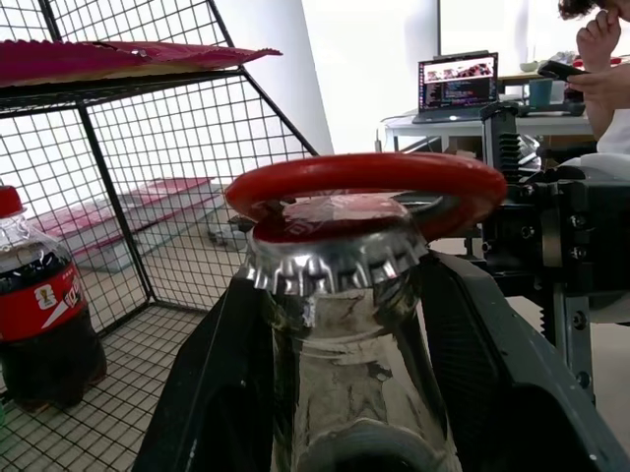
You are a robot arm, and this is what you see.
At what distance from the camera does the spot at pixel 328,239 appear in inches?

The spot at pixel 328,239 sits about 2.8 in away.

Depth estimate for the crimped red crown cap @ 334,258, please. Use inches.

It's roughly 2.7 in from the lens.

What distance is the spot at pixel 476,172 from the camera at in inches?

That's 2.3 in.

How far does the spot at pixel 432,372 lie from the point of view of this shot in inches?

I'd estimate 3.0 in.

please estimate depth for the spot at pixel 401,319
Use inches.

Approximately 2.9 in.

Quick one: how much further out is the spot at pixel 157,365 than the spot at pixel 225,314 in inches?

The spot at pixel 157,365 is 9.2 in farther back.

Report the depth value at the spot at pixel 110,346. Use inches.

Estimated at 13.3 in.

